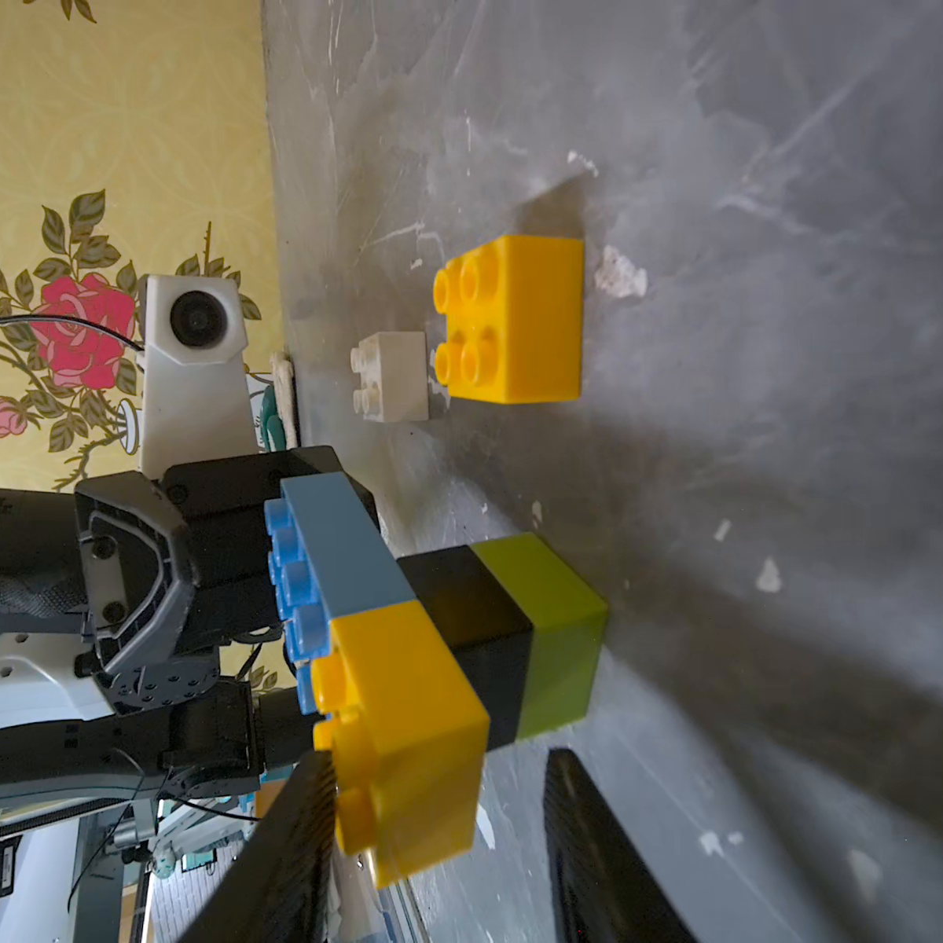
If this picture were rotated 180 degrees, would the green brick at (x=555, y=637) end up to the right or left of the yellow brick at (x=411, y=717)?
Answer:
left
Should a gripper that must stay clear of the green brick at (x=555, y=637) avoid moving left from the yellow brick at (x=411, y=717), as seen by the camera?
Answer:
no
